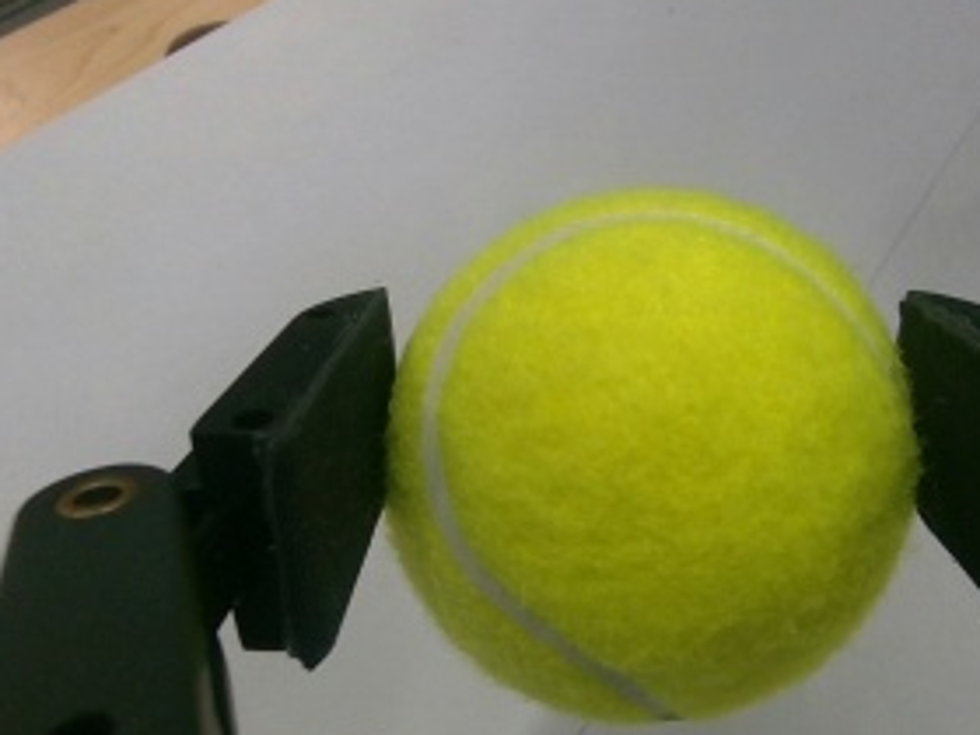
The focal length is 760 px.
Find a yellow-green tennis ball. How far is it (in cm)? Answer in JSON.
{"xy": [652, 463], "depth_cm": 8.5}
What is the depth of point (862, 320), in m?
0.099
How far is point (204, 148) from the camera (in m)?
0.295
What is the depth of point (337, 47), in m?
0.336
